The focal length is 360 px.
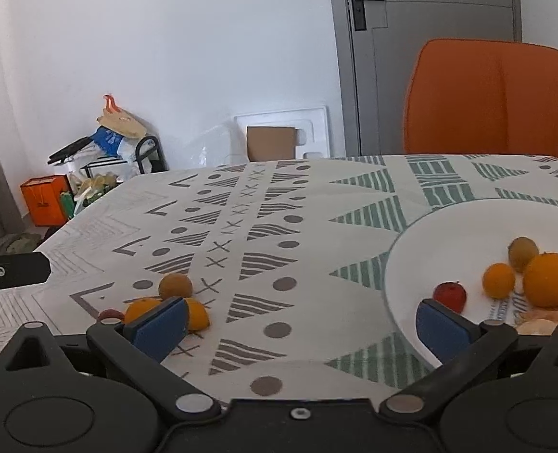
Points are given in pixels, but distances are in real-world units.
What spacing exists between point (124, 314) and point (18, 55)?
2501 millimetres

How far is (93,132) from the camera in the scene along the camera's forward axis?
191.2 cm

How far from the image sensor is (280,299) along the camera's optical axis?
0.266 m

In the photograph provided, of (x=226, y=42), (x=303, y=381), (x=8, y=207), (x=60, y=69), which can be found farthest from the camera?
(x=8, y=207)

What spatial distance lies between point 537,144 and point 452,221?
21.65 inches

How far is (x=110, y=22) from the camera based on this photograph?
1.555m

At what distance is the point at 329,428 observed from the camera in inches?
2.04

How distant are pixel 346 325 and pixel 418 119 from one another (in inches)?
19.72

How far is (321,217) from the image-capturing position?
35.5cm

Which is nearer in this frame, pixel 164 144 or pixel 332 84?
pixel 332 84

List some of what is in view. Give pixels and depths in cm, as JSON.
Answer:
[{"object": "white plate", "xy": [435, 233], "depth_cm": 25.3}, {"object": "small orange", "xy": [499, 280], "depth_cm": 20.9}, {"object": "greenish-brown fruit", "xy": [523, 253], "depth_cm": 22.2}, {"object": "small red fruit", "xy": [450, 295], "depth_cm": 20.6}]

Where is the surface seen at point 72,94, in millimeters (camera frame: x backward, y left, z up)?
(-1809, 1263, 780)

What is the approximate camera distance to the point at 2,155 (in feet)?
6.481

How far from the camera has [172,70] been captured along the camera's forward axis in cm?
165.1

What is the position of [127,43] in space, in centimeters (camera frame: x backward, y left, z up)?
(-160.6, 82.0, 95.6)

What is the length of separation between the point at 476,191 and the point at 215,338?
302 millimetres

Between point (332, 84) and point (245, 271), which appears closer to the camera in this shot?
point (245, 271)

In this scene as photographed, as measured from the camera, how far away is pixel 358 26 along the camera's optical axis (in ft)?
4.514
